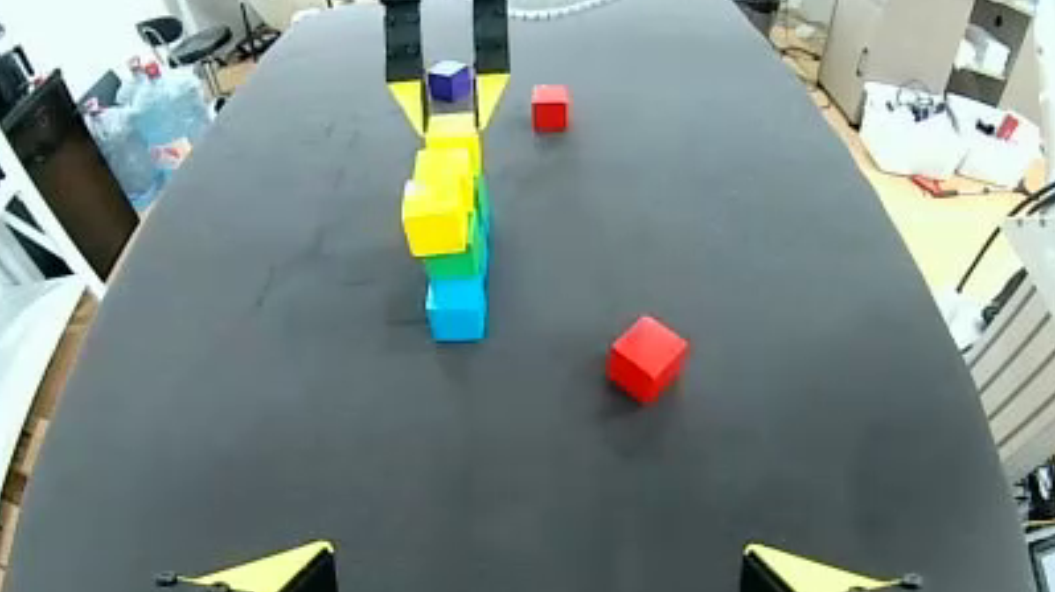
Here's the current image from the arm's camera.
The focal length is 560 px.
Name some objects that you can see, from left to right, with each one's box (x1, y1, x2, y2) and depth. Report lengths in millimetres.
1. plastic water bottle: [85, 100, 161, 211]; 1490 mm
2. plastic water bottle: [135, 61, 209, 172]; 1636 mm
3. yellow cube: [402, 180, 471, 259]; 282 mm
4. yellow cube: [412, 148, 476, 214]; 298 mm
5. green cube: [423, 209, 487, 280]; 311 mm
6. blue cube: [426, 272, 487, 344]; 318 mm
7. yellow cube: [426, 114, 481, 180]; 318 mm
8. purple cube: [428, 61, 473, 103]; 493 mm
9. red cube: [531, 85, 568, 135]; 448 mm
10. red cube: [606, 317, 690, 404]; 292 mm

